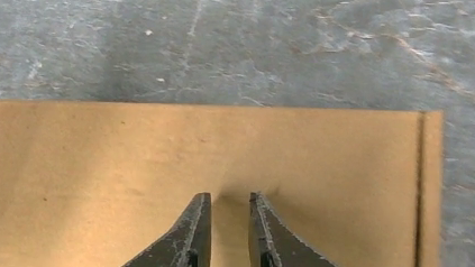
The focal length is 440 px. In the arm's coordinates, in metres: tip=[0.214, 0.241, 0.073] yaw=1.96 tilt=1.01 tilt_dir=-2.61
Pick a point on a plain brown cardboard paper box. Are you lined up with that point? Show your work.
Plain brown cardboard paper box: pixel (75, 185)
Spot straight below the gripper: (232, 206)
Offset right in the picture ≈ -0.062 m
Offset up in the picture ≈ 0.008 m
Picture right, in the arm's axes = (cos(yaw), sin(yaw)) = (cos(1.96), sin(1.96)) = (-0.379, 0.925)
Picture up, in the arm's axes = (-sin(yaw), cos(yaw)) = (-0.925, -0.379)
Move = offset right × picture right + offset up × picture up = -0.062 × (-0.379, 0.925) + 0.008 × (-0.925, -0.379) = (0.016, -0.060) m
Target = tip + move = (0.214, 0.241) + (0.016, -0.060) = (0.230, 0.181) m
Distance to move = √(0.016² + (-0.060)²) = 0.062 m
Lined up (within 0.02 m)? 0.062 ≥ 0.02, so no
